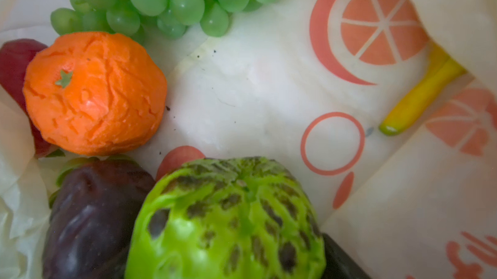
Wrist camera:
Is the green round fruit at pixel 226,240 positioned nearer to the camera than the banana, or farther away from it? Answer with closer or farther. -> closer
Is the banana to the left or right of the gripper in the image? -> right
Which side should the gripper move toward to decrease its distance from the plastic bag at pixel 287,90? -> right
Quick one: in the image, is the green round fruit at pixel 226,240 right of the banana or left of it? -> left
